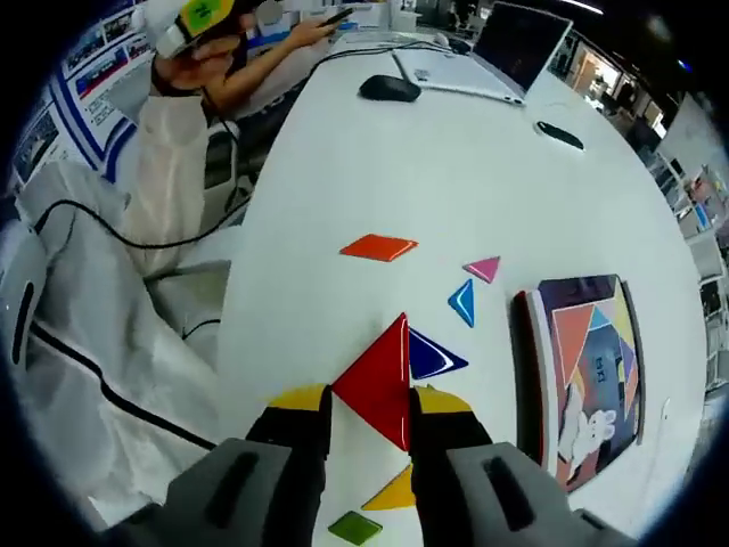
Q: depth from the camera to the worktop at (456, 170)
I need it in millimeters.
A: 238 millimeters
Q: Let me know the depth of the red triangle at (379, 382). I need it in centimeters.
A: 12 centimeters
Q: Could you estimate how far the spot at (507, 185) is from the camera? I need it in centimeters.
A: 23 centimeters
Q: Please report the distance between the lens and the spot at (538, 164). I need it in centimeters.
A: 25 centimeters
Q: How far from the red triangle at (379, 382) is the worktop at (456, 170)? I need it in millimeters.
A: 230 millimeters
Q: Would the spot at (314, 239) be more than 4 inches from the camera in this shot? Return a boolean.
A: True
